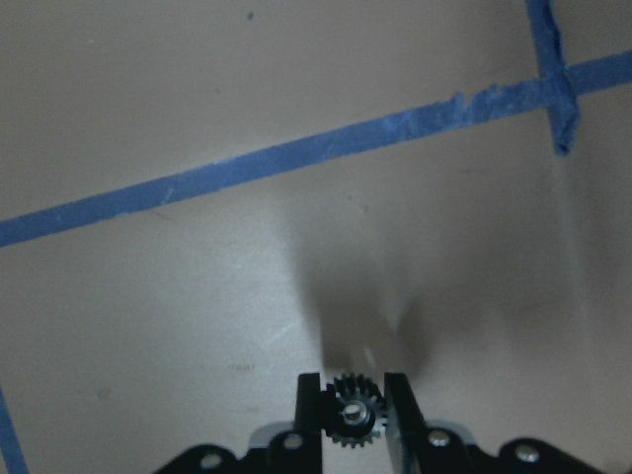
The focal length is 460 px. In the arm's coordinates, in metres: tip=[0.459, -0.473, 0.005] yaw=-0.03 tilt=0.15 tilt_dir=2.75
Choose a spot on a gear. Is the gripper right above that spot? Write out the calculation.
Gear: at (356, 404)
Going straight down, the gripper lands at: (351, 402)
Offset right in the picture: about 0.002 m
Offset up in the picture: about 0.004 m
Picture right, in the arm's axes = (cos(yaw), sin(yaw)) = (cos(-0.03), sin(-0.03)) = (1.000, -0.030)
Picture up, in the arm's axes = (-sin(yaw), cos(yaw)) = (0.030, 1.000)
Move = offset right * picture right + offset up * picture up = 0.002 * (1.000, -0.030) + 0.004 * (0.030, 1.000) = (0.002, 0.004) m
Goal = tip + move = (0.459, -0.473) + (0.002, 0.004) = (0.461, -0.469) m
Length of the move = sqrt(0.002^2 + 0.004^2) = 0.004 m
Lined up (within 0.02 m)? 0.004 < 0.02, so yes
